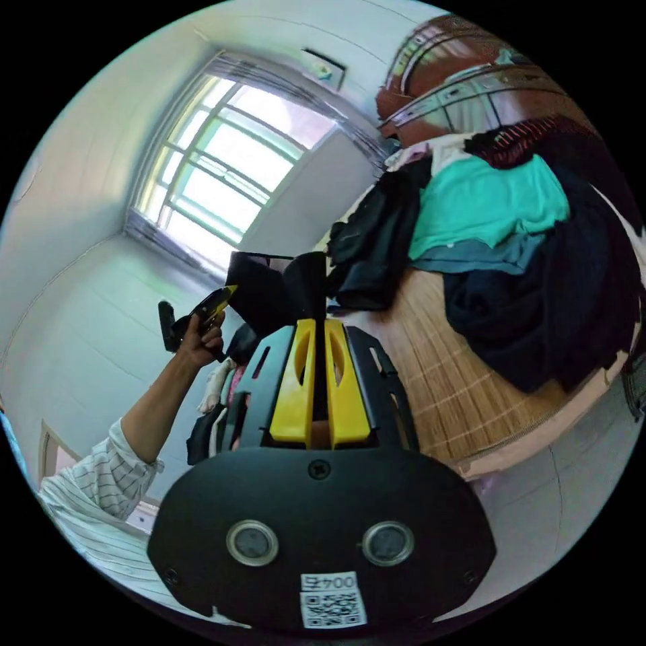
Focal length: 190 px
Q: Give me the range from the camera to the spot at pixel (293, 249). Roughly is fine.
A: Roughly 2372 millimeters
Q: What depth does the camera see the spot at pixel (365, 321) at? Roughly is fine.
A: Roughly 604 millimeters
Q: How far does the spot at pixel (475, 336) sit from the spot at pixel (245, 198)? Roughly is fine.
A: Roughly 2761 millimeters
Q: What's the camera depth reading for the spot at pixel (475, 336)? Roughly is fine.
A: Roughly 264 millimeters
